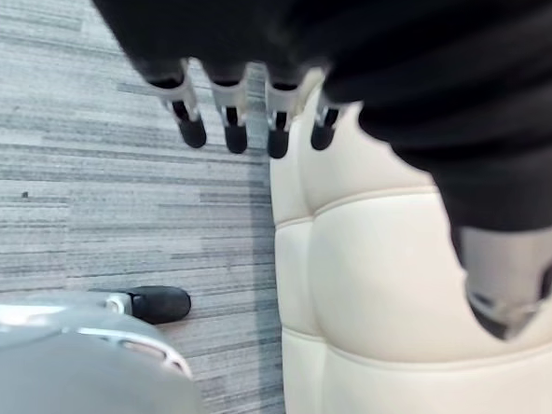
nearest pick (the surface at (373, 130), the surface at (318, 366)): The surface at (373, 130)
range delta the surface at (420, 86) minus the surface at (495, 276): -0.035 m
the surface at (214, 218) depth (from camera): 0.594 m
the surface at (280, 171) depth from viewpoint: 0.505 m
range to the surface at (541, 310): 0.314 m
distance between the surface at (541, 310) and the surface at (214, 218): 0.520 m
